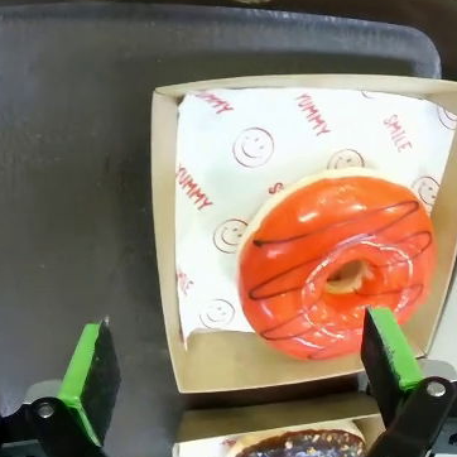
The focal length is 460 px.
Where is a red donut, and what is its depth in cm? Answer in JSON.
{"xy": [338, 265], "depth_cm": 17.8}
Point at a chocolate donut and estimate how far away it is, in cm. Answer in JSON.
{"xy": [294, 455], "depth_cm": 23.9}
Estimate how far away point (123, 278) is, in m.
0.220
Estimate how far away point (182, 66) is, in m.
0.190
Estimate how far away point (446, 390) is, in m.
0.091
